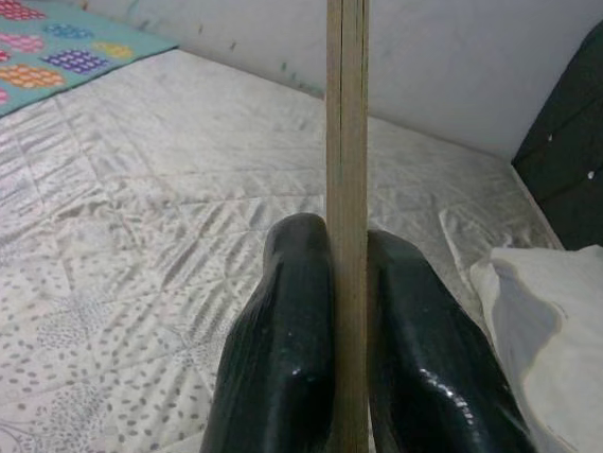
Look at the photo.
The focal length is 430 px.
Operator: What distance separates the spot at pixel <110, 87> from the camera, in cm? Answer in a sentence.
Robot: In this image, the depth of the spot at pixel <110, 87> is roughly 109.0 cm.
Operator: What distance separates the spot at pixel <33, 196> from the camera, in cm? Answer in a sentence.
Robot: In this image, the depth of the spot at pixel <33, 196> is roughly 68.6 cm.
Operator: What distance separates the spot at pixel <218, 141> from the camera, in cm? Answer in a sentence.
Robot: In this image, the depth of the spot at pixel <218, 141> is roughly 100.4 cm.
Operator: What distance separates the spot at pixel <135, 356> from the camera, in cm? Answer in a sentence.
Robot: In this image, the depth of the spot at pixel <135, 356> is roughly 50.8 cm.
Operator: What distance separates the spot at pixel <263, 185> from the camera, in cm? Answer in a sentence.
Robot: In this image, the depth of the spot at pixel <263, 185> is roughly 90.0 cm.
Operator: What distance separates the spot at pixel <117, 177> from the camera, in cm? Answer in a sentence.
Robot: In this image, the depth of the spot at pixel <117, 177> is roughly 78.4 cm.
